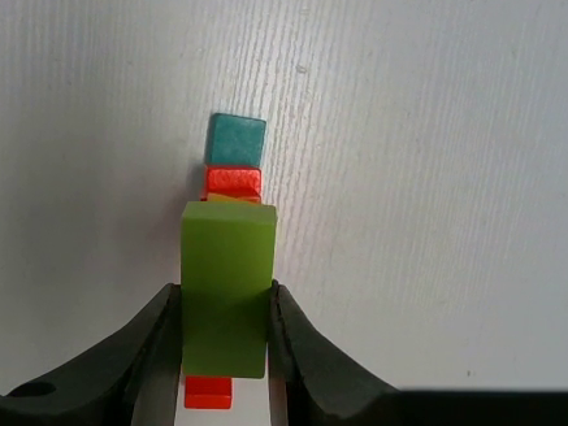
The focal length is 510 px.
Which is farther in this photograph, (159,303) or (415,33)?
(415,33)

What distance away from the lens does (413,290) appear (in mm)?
299

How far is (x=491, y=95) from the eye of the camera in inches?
11.33

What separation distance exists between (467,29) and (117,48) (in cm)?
18.0

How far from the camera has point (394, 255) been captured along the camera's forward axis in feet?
0.96

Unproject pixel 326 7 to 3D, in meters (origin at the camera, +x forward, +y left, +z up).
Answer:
(0.261, -0.021, 0.103)

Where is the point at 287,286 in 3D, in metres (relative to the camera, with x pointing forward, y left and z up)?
(0.283, -0.002, -0.041)

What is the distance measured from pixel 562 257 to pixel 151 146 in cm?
24.9

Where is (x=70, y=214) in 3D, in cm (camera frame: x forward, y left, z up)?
(25.3, 10.9, -0.1)

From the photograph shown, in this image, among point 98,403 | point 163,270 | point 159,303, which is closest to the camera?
point 98,403

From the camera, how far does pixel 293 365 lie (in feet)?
0.29

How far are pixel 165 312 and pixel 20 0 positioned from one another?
0.19m

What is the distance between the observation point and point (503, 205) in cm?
30.1

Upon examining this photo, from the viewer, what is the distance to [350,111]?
0.27 metres

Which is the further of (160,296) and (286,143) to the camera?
(286,143)

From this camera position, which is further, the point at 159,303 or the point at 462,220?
the point at 462,220

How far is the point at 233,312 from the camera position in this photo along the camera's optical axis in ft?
0.46

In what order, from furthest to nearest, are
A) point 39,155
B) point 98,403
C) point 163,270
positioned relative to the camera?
point 163,270 > point 39,155 > point 98,403

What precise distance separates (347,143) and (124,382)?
21.6 cm

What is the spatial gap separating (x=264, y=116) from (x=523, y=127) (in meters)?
0.15

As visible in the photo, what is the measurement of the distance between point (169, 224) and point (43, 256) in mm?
67

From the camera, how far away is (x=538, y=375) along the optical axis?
1.074ft

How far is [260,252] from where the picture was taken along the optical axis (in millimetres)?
134
